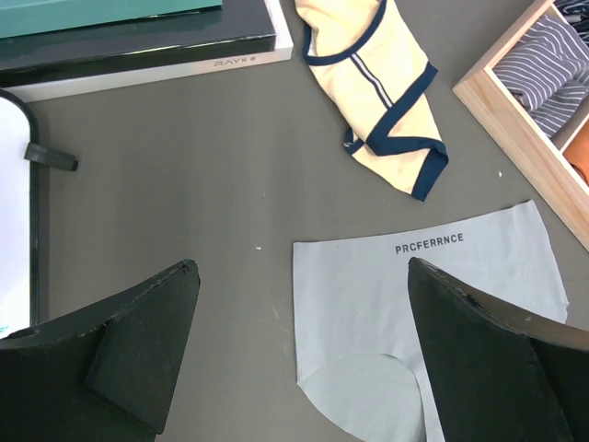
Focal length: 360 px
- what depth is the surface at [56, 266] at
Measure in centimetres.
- 28.8 cm
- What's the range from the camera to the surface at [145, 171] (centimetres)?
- 30.8 cm
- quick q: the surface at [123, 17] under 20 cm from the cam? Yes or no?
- no
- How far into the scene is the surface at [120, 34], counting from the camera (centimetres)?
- 27.5 cm
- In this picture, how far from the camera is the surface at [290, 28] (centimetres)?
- 34.2 cm
